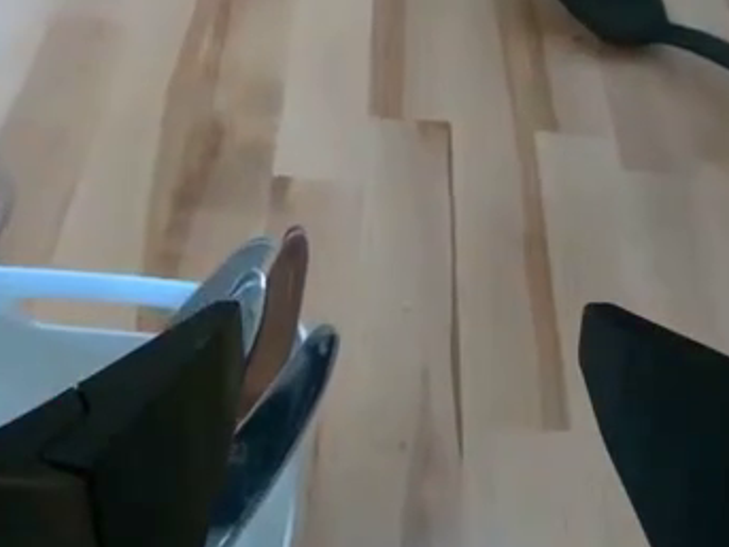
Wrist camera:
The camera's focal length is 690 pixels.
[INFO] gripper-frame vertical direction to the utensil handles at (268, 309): down
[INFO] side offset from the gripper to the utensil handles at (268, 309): left: 3 centimetres
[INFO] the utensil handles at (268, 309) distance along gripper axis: 8 centimetres
